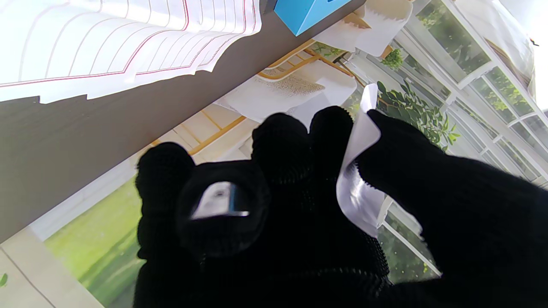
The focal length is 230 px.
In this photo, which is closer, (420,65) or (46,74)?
(46,74)

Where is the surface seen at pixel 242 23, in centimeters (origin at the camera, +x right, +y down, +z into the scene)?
(-4.2, -14.4, 26.2)

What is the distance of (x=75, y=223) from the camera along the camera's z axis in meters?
0.39

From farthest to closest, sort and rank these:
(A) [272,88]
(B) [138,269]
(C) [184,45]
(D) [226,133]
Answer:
(A) [272,88] → (D) [226,133] → (B) [138,269] → (C) [184,45]

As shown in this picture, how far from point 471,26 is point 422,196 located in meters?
1.11

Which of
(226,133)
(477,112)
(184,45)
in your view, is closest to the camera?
(184,45)

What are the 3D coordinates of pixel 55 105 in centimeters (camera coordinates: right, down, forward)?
(-20.8, -4.3, 21.4)

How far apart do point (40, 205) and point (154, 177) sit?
1.362ft

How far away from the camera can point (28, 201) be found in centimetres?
30.8

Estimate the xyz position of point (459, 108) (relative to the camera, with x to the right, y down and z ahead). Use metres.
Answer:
(0.599, -0.146, 0.775)

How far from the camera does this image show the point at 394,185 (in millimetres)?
68

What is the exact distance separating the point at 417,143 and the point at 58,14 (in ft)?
0.72

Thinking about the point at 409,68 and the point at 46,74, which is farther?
the point at 409,68

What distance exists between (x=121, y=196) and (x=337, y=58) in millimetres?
649

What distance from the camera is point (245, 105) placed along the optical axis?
544 millimetres

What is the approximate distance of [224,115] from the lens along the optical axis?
520mm

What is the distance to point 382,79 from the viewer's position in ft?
2.39

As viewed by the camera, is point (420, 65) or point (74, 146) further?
point (420, 65)

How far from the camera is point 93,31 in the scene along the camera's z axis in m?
0.18

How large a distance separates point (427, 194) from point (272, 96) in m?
0.54

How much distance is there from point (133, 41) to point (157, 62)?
54 millimetres

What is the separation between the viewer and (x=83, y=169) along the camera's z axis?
0.35m

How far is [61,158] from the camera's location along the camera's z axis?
286mm
